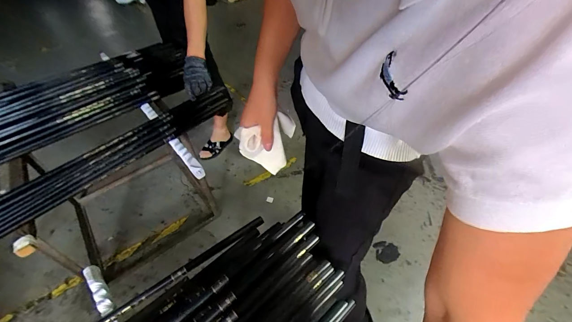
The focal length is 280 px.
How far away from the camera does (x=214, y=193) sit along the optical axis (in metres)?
1.304

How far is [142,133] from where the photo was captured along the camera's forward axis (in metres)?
0.826

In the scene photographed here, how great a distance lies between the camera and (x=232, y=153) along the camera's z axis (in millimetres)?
1534

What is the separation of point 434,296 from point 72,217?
4.810ft

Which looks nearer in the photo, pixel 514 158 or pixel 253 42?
pixel 514 158

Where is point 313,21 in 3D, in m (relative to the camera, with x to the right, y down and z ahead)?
(0.030, -0.154, 0.311)

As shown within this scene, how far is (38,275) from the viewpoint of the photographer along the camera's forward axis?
112.1 centimetres

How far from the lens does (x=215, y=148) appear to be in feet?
4.924

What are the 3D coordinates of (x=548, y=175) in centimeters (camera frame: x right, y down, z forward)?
(13.5, 0.7, 14.4)

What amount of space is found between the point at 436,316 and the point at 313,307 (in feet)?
0.952

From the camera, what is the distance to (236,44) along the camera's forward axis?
2.135 meters

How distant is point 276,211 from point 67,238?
917mm

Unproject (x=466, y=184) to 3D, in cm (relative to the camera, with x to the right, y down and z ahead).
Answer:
(11.9, 1.6, 18.6)

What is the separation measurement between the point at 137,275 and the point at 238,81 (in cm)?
133.9

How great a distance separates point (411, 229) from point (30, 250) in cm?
123.5

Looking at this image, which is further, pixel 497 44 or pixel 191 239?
pixel 191 239

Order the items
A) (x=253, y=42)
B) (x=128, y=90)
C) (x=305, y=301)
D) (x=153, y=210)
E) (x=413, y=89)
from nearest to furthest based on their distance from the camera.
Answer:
(x=413, y=89) → (x=305, y=301) → (x=128, y=90) → (x=153, y=210) → (x=253, y=42)

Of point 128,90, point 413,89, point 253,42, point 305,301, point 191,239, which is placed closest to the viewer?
point 413,89

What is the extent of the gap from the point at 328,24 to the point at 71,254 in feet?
4.807

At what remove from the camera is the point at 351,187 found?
1.643 ft

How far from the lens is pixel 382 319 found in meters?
0.965

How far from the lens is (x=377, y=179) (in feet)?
1.603

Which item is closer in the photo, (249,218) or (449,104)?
(449,104)
